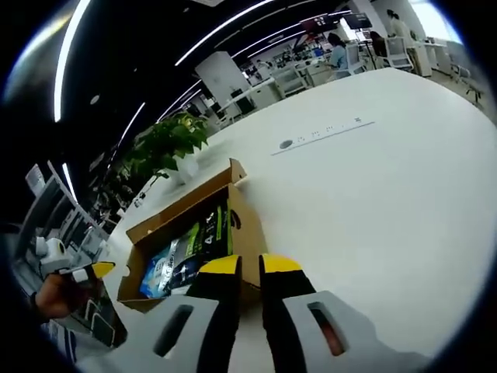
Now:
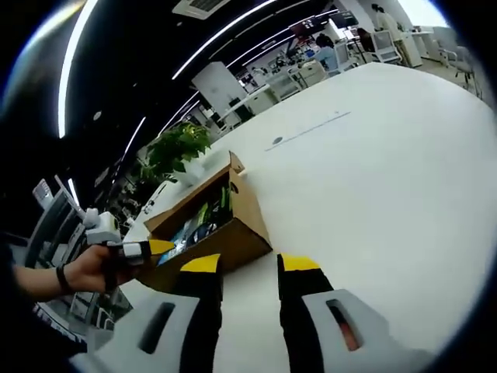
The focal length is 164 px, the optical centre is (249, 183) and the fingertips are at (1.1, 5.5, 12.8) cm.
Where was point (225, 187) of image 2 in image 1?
[222, 208]
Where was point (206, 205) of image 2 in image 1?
[198, 226]
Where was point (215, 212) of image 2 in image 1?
[208, 244]
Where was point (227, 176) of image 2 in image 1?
[226, 193]
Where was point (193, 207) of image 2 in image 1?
[182, 224]
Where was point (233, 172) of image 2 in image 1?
[233, 188]
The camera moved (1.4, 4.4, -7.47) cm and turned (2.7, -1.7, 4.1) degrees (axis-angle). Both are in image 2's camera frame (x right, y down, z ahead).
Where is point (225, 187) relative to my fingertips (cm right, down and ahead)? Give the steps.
Match in image 1: (222, 208)
Lens distortion: small
Corrected for the turn = (222, 208) rotated by (-2.7, 1.7, -4.1) degrees = (229, 218)
Disparity in y = 218 - 187 = 31 px
Pixels from centre = 218 - 183 = 35 px
Depth = (focal length × move down - pixels from centre × move ahead) / disparity = (164 × 4.4 - 35 × (-7.47)) / 31 = (721.6 - (-261.45)) / 31 = 983.05 / 31 = 31.7 cm
Right of the camera = (x - centre x) × depth / focal length = (225 - 249) × 31.7 / 164 = -4.6 cm
Down from the camera = (y - centre y) × depth / focal length = (187 - 183) × 31.7 / 164 = 0.8 cm
From the fingertips = (right, down, depth) - fingertips = (-4.6, 0.8, 31.7) - (1.1, 5.5, 12.8) = (-5.7, -4.7, 18.9) cm
Is that point where the fingertips would close? no
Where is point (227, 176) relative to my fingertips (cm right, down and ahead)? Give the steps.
Match in image 1: (226, 193)
Lens distortion: small
Corrected for the turn = (226, 193) rotated by (-2.7, 1.7, -4.1) degrees = (232, 202)
Disparity in y = 202 - 176 = 26 px
Pixels from centre = 202 - 183 = 19 px
Depth = (focal length × move down - pixels from centre × move ahead) / disparity = (164 × 4.4 - 19 × (-7.47)) / 26 = (721.6 - (-141.93)) / 26 = 863.53 / 26 = 33.2 cm
Right of the camera ≈ -4.3 cm
Down from the camera ≈ -1.6 cm
From the fingertips = (right, down, depth) - fingertips = (-4.3, -1.6, 33.2) - (1.1, 5.5, 12.8) = (-5.4, -7.1, 20.4) cm
Is that point where the fingertips would close? no
